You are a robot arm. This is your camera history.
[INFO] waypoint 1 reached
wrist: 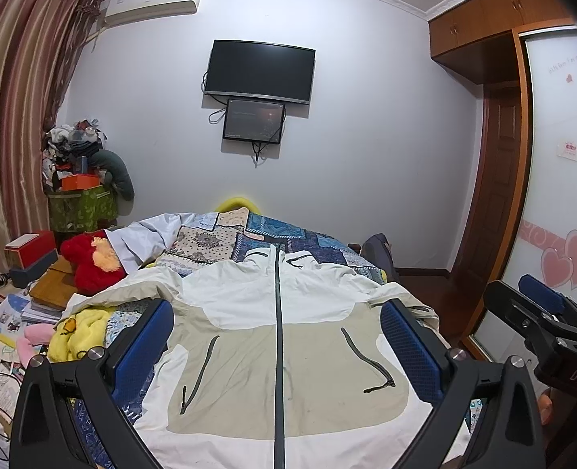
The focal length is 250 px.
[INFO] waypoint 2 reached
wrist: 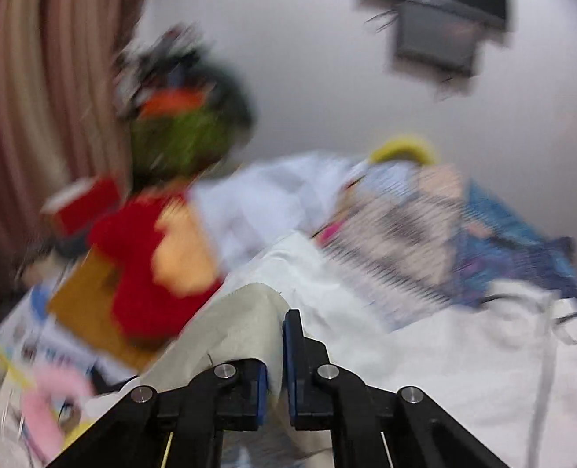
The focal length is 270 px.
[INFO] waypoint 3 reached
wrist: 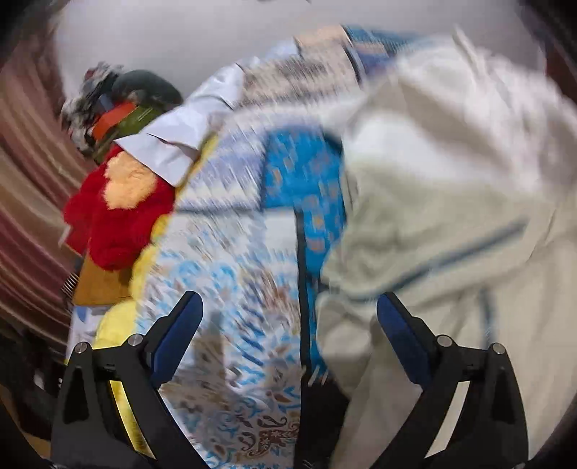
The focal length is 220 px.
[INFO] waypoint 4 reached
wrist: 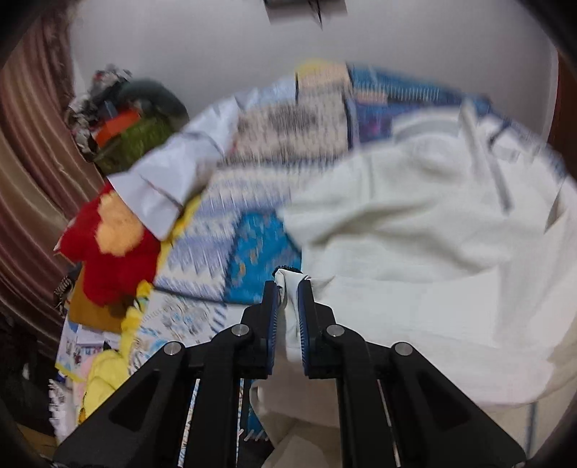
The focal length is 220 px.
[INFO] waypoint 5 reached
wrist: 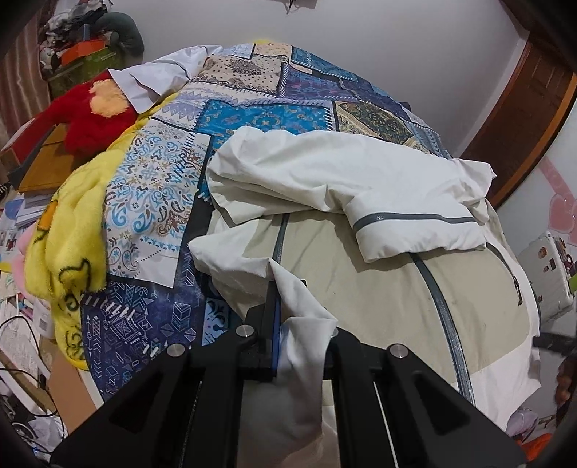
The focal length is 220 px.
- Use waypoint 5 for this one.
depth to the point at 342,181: 0.26 meters
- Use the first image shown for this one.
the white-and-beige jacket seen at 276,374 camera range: 0.37 meters
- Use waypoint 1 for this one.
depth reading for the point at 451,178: 1.95 meters
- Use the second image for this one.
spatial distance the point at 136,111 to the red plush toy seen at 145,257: 1.17 meters
